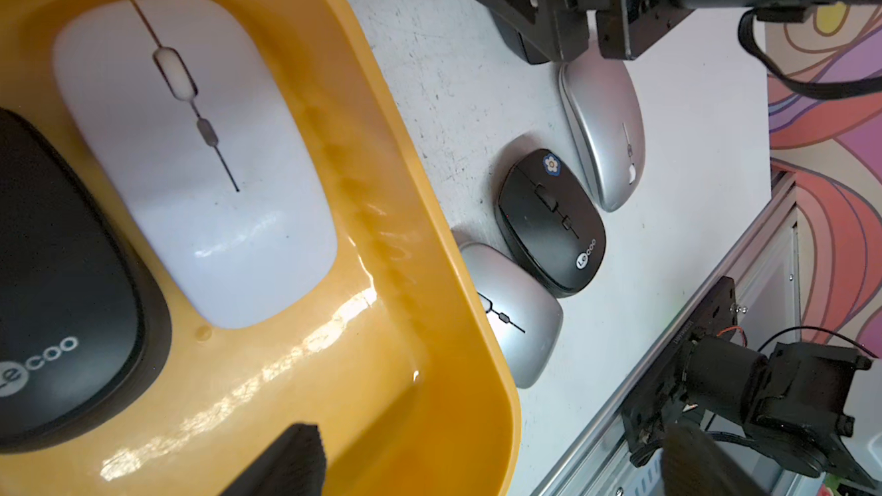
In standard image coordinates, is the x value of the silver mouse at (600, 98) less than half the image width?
No.
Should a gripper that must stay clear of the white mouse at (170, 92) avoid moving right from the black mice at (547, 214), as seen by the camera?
No.
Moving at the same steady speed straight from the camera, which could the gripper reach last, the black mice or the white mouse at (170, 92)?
The black mice.
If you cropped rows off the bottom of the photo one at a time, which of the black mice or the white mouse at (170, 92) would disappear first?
The black mice.
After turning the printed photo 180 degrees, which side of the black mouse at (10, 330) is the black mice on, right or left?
Left.
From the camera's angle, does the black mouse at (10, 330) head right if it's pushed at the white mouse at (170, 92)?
Yes.
